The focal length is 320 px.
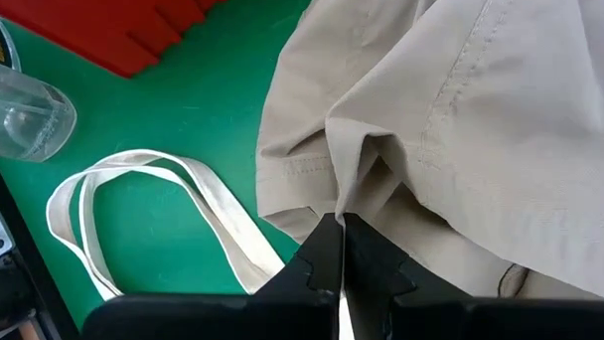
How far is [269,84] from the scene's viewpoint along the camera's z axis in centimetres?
31.8

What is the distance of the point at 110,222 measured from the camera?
1.050 feet

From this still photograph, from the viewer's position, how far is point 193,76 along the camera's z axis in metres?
0.33

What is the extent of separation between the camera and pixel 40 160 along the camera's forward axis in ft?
1.07

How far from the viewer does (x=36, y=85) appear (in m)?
0.30

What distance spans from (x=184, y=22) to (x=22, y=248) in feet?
0.89

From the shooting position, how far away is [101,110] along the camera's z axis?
333 mm

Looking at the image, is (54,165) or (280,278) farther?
(54,165)

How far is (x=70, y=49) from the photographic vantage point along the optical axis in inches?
9.87

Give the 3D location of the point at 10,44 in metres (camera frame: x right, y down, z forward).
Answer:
(-0.314, -0.136, 0.343)

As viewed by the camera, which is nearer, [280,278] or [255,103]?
[280,278]

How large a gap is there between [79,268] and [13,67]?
222 mm

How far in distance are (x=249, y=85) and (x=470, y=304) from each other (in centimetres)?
31.0

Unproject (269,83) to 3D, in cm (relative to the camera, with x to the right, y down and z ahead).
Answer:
(-3.2, -8.6, 31.8)

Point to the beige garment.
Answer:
[356,188]

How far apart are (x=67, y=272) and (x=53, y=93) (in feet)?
0.59

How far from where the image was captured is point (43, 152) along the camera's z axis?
32.1cm

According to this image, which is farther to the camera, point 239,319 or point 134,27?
point 134,27
